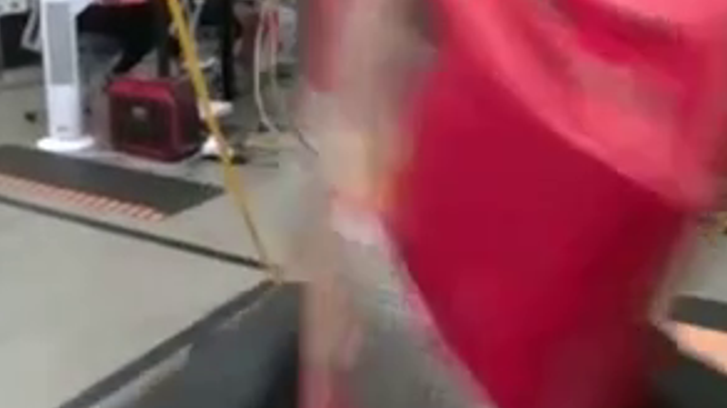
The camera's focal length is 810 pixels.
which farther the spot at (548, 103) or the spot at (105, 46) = the spot at (105, 46)
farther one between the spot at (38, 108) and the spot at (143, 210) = the spot at (38, 108)
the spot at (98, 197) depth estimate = 356cm
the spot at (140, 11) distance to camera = 447cm
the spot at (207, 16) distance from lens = 458cm
